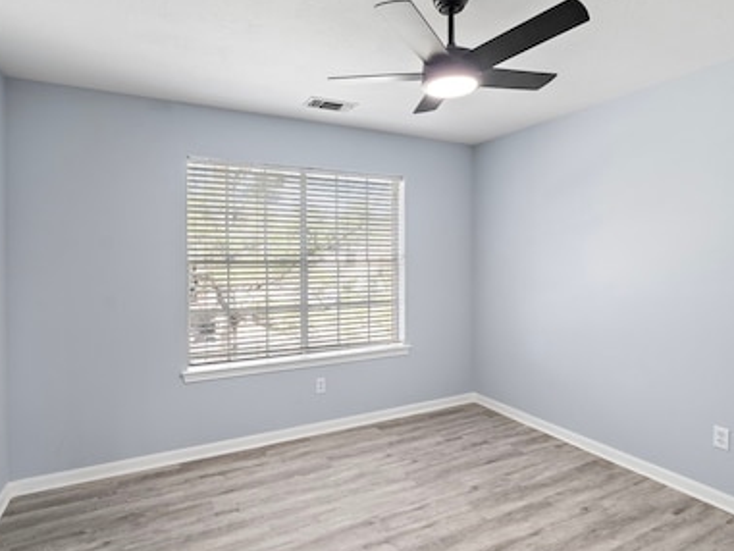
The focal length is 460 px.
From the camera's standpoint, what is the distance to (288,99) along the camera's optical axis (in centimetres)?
319

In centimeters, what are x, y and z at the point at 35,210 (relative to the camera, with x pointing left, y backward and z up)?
(209, -292, 42)

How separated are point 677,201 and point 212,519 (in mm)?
3393

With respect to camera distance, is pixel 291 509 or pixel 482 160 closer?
pixel 291 509

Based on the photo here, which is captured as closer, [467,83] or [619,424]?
[467,83]

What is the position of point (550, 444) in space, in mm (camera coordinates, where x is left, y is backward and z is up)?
(-1426, -3665, -1292)

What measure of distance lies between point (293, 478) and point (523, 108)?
3.09m

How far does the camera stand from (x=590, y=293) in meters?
3.52

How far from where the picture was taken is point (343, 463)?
3350 mm

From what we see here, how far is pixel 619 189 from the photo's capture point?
128 inches

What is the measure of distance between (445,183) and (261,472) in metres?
2.93

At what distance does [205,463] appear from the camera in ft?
11.1

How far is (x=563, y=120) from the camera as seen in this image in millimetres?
3628

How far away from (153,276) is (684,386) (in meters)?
3.59

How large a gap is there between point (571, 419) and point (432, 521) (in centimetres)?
165

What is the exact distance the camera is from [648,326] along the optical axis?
123 inches

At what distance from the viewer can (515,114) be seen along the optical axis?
3544mm

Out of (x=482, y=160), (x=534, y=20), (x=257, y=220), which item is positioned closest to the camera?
(x=534, y=20)

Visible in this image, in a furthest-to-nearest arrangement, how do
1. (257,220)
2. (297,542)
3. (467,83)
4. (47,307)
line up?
(257,220) > (47,307) > (297,542) > (467,83)

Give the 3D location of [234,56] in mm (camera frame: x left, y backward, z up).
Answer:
(741, -2510, 1230)

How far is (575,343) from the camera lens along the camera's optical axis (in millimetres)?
3659

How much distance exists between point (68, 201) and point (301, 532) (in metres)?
2.48

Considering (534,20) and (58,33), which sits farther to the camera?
(58,33)
